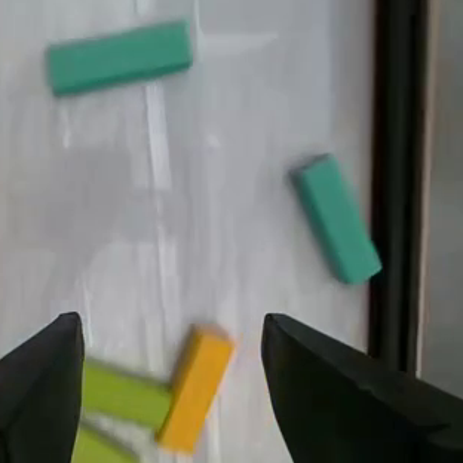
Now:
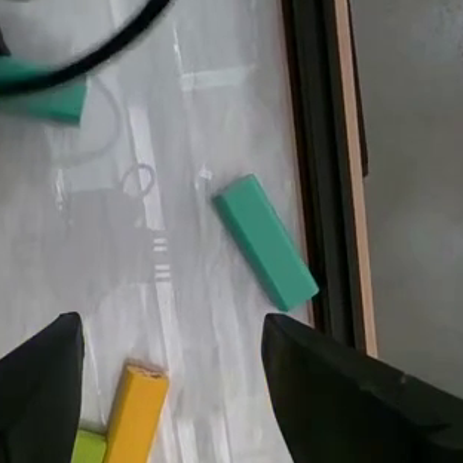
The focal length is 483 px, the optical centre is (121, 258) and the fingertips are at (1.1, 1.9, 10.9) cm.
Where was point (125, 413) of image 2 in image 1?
[192, 369]
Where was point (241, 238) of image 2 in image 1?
[315, 214]
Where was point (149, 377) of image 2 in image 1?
[216, 339]
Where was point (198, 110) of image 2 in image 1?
[284, 86]
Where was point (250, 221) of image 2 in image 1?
[325, 199]
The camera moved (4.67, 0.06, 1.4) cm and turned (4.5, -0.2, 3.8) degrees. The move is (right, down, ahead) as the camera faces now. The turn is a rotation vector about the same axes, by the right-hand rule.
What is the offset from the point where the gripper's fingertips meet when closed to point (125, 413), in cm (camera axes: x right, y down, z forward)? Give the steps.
In image 1: (192, 369)
Lens distortion: small
Corrected for the turn = (192, 369) rotated by (-4.5, 0.2, -3.8) degrees = (204, 405)
Shift in x = 204 − 125 = 79 px
Pixels from centre = 204 − 121 = 83 px
Depth = (focal length × move right − pixels from centre × move ahead) ÷ shift = (483 × 4.67 − 83 × 1.4) ÷ 79 = (2255.61 − 116.2) ÷ 79 = 2139.41 ÷ 79 = 27.1 cm
Right of the camera = (x − centre x) × depth ÷ focal length = (125 − 121) × 27.1 ÷ 483 = 0.2 cm
Down from the camera = (y − centre y) × depth ÷ focal length = (413 − 258) × 27.1 ÷ 483 = 8.7 cm
Offset = (right, down, depth) − fingertips = (0.2, 8.7, 27.1) − (1.1, 1.9, 10.9) = (-0.9, 6.8, 16.2) cm
If I closed now, would that point be between the fingertips? no
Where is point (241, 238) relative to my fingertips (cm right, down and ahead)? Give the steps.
In image 1: (315, 214)
Lens distortion: small
Corrected for the turn = (315, 214) rotated by (-4.5, 0.2, -3.8) degrees = (314, 239)
Shift in x = 314 − 241 = 73 px
Pixels from centre = 314 − 121 = 193 px
Depth = (focal length × move right − pixels from centre × move ahead) ÷ shift = (483 × 4.67 − 193 × 1.4) ÷ 73 = (2255.61 − 270.2) ÷ 73 = 1985.41 ÷ 73 = 27.2 cm
Right of the camera = (x − centre x) × depth ÷ focal length = (241 − 121) × 27.2 ÷ 483 = 6.8 cm
Down from the camera = (y − centre y) × depth ÷ focal length = (238 − 258) × 27.2 ÷ 483 = -1.1 cm
Offset = (right, down, depth) − fingertips = (6.8, -1.1, 27.2) − (1.1, 1.9, 10.9) = (5.7, -3.0, 16.3) cm
If I closed now, would that point be between the fingertips? no
